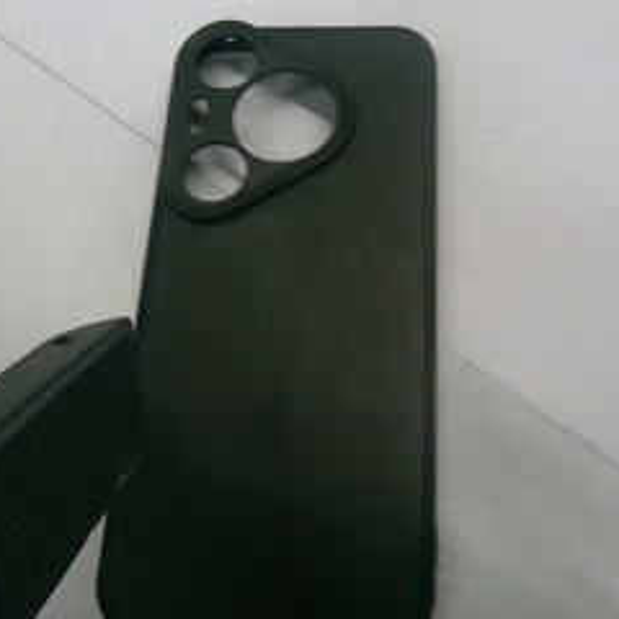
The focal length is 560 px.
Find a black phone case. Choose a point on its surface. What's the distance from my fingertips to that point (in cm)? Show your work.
Where the fingertips would meet: at (409, 341), depth ~ 11.2 cm
Black phone case: at (272, 511), depth ~ 13.2 cm
Ahead = object depth - fingertip depth = 13.2 - 11.2 = 2.0 cm
Right of the fingertips ~ -3.1 cm
Down from the fingertips ~ 4.2 cm
Distance = sqrt(ahead**2 + right**2 + down**2) = sqrt(2.0**2 + (-3.1)**2 + 4.2**2) = 5.6 cm
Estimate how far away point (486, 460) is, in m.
0.141
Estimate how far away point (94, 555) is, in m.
0.140
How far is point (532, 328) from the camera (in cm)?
14.9
